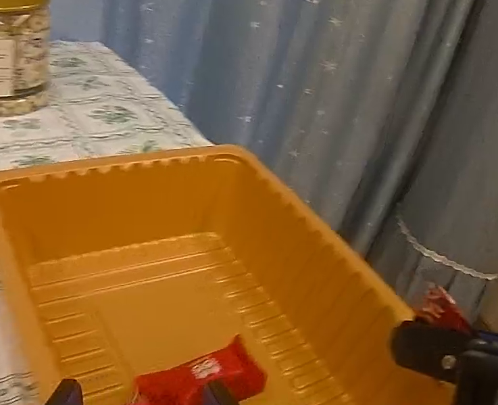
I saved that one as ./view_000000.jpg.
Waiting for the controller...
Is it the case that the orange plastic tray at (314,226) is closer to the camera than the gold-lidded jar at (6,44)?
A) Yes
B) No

A

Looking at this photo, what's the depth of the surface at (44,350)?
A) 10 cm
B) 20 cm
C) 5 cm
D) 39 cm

B

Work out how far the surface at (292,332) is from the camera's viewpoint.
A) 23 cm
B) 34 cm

B

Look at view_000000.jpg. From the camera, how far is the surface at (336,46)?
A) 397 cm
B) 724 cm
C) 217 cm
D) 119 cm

D

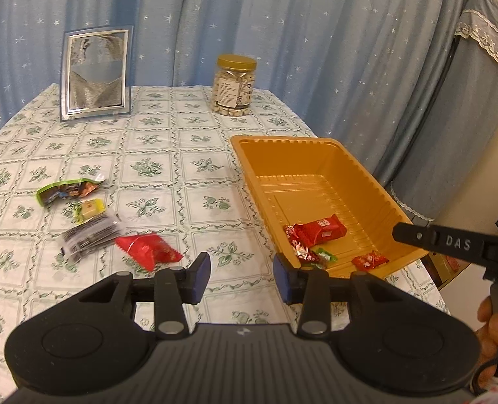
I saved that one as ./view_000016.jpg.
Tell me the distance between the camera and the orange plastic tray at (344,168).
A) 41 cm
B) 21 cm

A

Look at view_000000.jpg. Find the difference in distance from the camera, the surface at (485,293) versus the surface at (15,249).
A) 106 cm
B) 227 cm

A

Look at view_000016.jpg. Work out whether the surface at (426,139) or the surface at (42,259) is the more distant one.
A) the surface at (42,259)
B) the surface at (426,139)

B

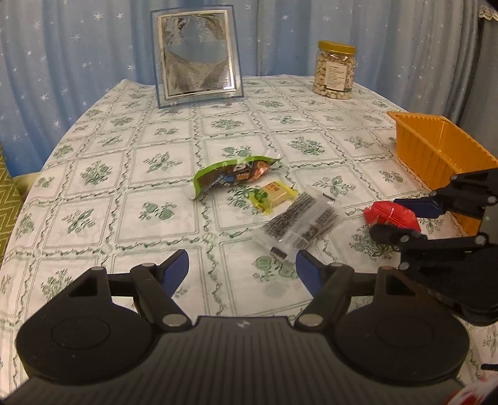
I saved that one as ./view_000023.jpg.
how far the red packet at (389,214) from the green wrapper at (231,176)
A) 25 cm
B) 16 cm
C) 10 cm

B

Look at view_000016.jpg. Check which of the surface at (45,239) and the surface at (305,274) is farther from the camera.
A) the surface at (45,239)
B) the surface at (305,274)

A

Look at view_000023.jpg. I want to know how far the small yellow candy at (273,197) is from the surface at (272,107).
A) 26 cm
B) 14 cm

A

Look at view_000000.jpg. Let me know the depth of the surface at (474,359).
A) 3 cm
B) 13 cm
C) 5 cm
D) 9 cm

B

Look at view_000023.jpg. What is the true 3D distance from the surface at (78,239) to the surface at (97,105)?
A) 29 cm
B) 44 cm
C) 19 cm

B

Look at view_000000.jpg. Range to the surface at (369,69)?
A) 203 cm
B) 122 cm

B

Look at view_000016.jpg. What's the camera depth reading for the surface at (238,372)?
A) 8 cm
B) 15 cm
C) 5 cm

C

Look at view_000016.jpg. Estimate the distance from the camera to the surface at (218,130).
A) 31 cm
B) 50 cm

B

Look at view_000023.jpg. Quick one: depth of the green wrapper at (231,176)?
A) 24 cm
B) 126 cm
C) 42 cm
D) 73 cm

A

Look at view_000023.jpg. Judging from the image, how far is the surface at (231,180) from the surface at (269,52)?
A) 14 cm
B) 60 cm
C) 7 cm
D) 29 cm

B

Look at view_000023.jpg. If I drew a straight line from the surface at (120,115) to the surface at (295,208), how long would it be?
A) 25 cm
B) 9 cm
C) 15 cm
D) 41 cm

D

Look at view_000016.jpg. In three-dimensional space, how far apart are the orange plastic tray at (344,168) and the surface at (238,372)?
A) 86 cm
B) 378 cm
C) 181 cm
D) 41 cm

D

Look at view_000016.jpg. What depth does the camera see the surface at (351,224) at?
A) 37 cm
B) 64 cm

A

